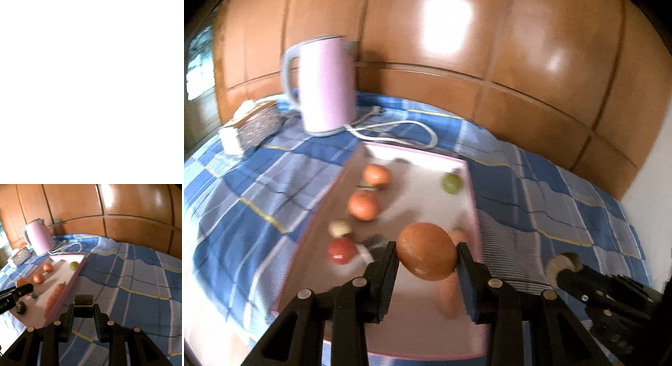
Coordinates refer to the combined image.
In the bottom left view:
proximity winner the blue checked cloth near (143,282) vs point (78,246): The blue checked cloth near (143,282)
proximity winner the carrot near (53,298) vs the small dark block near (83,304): The small dark block
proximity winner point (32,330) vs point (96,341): Point (32,330)
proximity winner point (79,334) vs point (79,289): Point (79,334)
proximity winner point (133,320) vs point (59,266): Point (133,320)
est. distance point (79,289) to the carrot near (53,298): 7.4 centimetres
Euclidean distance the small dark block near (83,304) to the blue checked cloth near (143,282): 21.4 centimetres
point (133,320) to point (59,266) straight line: 32.0 centimetres
